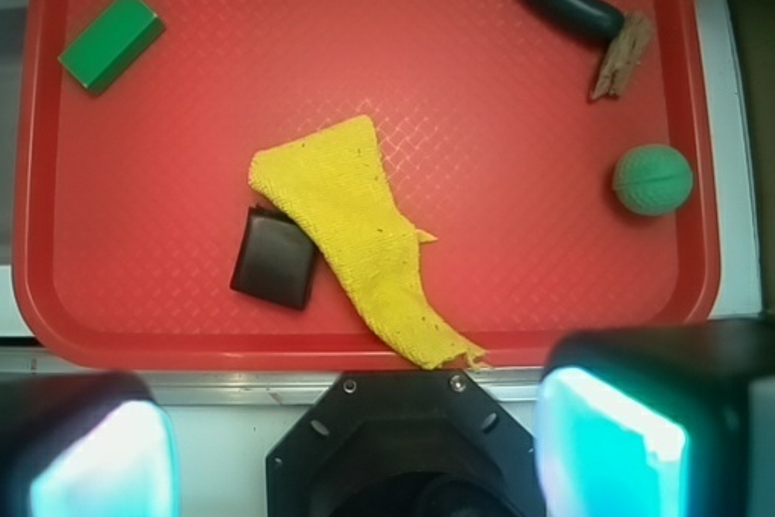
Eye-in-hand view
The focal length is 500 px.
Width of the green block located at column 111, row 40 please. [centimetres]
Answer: It's about 3.4 cm across.
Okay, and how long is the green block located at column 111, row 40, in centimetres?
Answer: Roughly 6.2 cm at its longest.
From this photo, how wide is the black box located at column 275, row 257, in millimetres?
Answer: Approximately 41 mm.
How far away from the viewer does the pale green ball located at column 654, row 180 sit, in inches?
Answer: Roughly 11.2 in from the viewpoint.
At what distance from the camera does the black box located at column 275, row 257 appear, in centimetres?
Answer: Estimated at 27.3 cm.
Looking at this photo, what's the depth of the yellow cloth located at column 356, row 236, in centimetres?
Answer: 28.1 cm.
